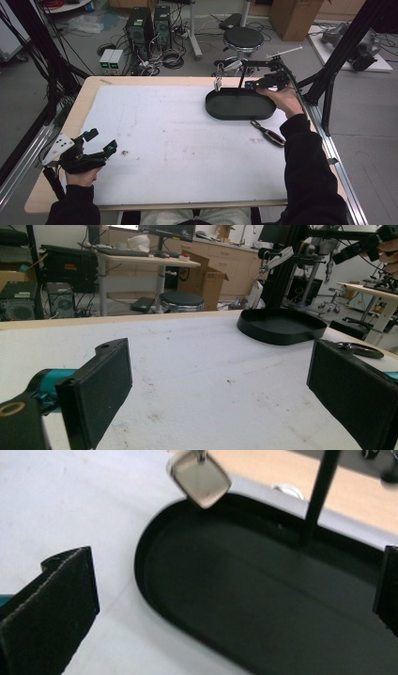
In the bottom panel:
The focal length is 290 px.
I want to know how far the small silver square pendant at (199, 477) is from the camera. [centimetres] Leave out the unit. 25.0
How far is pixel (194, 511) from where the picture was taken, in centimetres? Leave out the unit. 33.9
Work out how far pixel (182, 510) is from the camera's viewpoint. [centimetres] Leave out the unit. 33.1
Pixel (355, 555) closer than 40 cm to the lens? Yes.
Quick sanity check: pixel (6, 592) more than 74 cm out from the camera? No.
